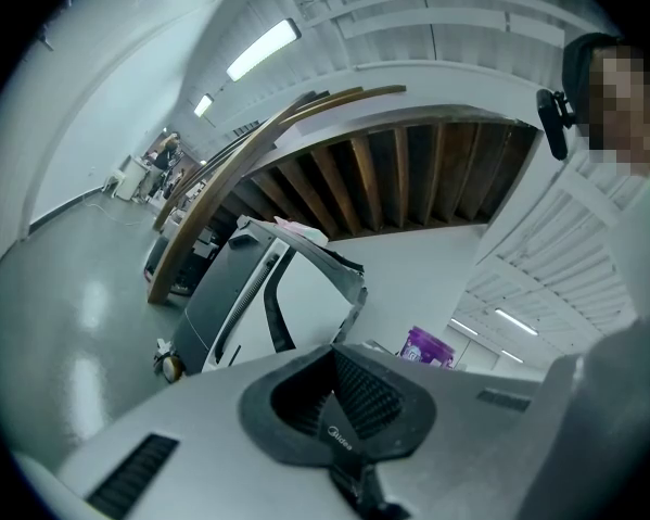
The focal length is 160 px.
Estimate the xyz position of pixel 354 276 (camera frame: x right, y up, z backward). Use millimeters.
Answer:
(128, -71, -703)

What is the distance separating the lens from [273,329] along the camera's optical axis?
0.546 meters

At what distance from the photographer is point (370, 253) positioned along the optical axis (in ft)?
6.123

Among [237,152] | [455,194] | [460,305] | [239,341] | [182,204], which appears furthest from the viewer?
[460,305]

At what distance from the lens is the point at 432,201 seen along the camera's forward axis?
4.500ft

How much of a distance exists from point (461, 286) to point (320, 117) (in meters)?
2.102

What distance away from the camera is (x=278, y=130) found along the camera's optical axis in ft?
3.853

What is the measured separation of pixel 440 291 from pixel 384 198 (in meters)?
1.111

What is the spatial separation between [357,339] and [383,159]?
1.676 meters

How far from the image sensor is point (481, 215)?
1.421 m

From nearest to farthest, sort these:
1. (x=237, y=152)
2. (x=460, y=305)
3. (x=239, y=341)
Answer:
(x=239, y=341)
(x=237, y=152)
(x=460, y=305)

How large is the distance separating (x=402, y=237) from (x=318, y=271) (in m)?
1.534

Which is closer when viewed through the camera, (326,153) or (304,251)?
(304,251)

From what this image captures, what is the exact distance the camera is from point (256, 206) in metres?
1.570

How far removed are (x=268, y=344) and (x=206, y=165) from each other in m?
2.404

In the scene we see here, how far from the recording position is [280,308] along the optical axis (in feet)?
1.861

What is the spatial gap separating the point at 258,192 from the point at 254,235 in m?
1.037

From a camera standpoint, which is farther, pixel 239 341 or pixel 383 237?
pixel 383 237

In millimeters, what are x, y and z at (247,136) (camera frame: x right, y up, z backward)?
(-918, 1466, -1585)

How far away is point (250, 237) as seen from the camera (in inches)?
25.86

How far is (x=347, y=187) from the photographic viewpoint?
1.417 metres

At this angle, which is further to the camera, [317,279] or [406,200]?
[406,200]

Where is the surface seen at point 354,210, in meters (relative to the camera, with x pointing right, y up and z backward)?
(0.311, 0.537, -1.695)
